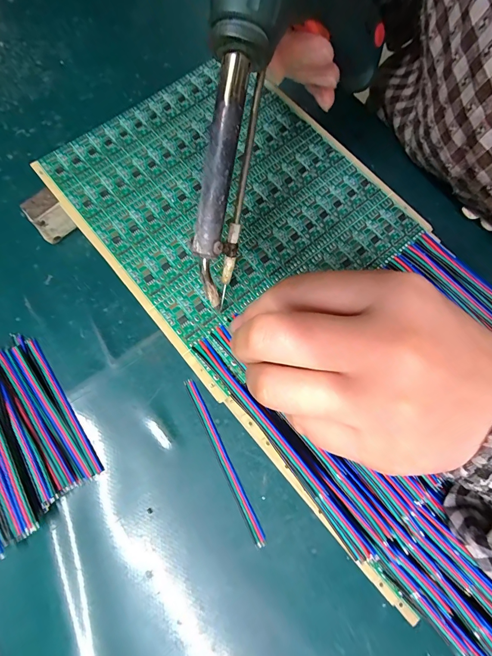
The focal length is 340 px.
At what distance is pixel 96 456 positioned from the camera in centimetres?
19.7

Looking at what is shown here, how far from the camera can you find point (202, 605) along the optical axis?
0.572 feet

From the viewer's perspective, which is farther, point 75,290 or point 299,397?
point 75,290

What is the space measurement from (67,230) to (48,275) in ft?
0.113

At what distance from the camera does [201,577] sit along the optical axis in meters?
0.178

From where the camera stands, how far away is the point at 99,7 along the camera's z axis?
32.8cm

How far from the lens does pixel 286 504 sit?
18.9 cm

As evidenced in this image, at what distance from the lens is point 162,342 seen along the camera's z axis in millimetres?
217

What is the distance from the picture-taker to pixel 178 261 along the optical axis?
0.199 m

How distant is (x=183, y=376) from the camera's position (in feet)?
0.693

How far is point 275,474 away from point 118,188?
0.197 m

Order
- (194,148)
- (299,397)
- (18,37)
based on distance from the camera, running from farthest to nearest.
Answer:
(18,37) → (194,148) → (299,397)

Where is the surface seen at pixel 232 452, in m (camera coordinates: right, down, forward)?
(-0.008, 0.073, 0.199)

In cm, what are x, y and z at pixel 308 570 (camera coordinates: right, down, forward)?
(3.3, 12.8, 18.1)

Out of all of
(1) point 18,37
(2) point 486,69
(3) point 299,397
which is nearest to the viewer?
(3) point 299,397

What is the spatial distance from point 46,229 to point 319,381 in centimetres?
21.1

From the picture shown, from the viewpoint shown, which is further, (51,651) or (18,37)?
(18,37)

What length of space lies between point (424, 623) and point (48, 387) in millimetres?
241

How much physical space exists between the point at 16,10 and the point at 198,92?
25.0cm

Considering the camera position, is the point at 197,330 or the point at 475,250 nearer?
the point at 197,330

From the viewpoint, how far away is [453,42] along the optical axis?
0.590 ft

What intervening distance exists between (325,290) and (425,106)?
0.176m

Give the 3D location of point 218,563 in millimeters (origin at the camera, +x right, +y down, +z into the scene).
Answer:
(-15, 124, 180)
